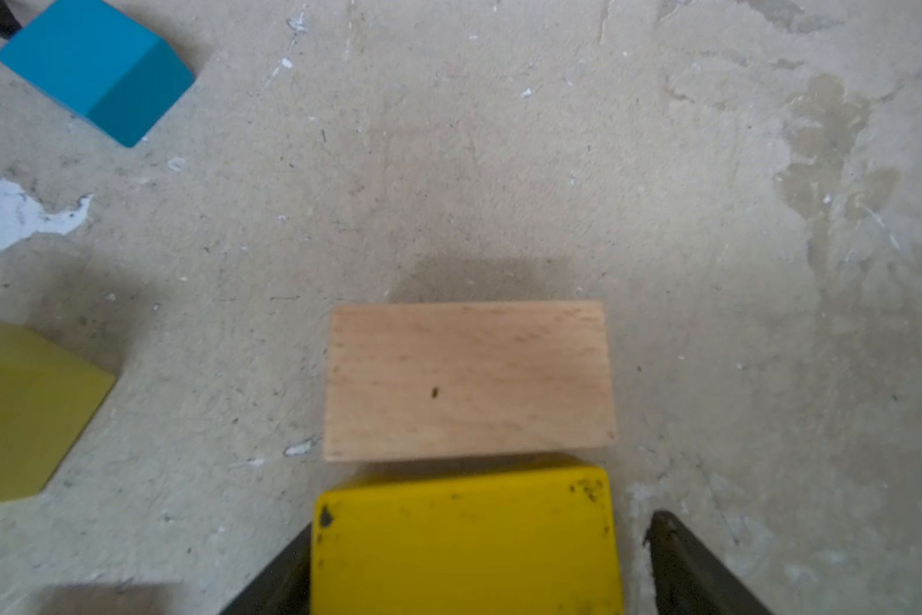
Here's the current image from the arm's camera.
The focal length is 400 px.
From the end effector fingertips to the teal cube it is 15.1 centimeters.
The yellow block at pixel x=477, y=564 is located 2.5 centimeters from the end effector's fingertips.
